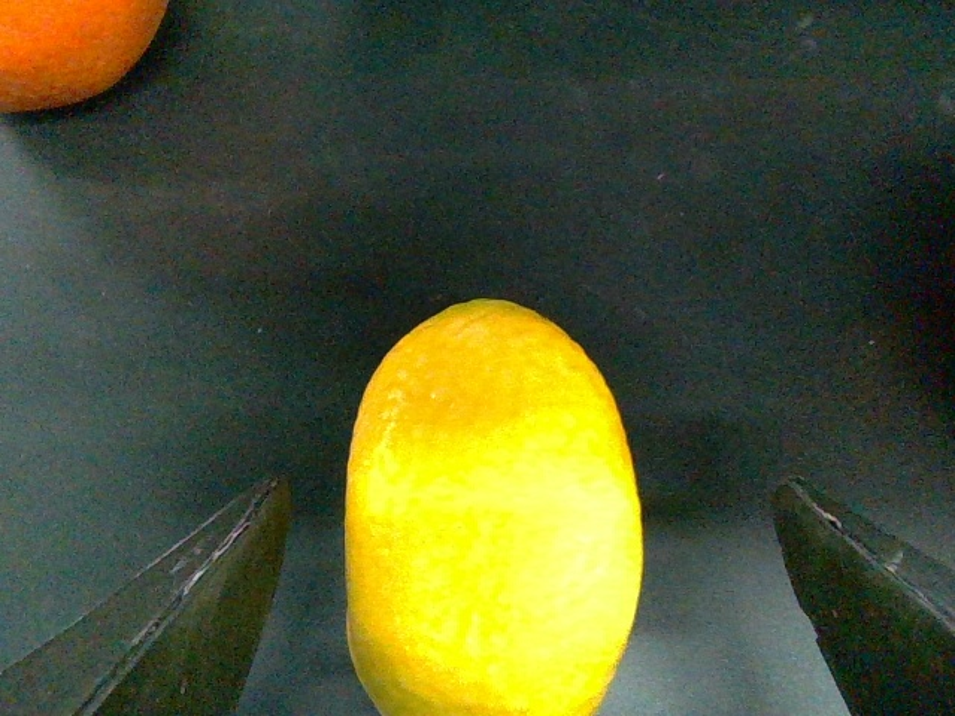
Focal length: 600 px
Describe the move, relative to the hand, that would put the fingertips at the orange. Left by 111mm, up by 65mm, forward by 92mm.
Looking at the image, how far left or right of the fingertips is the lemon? Left by 6mm.
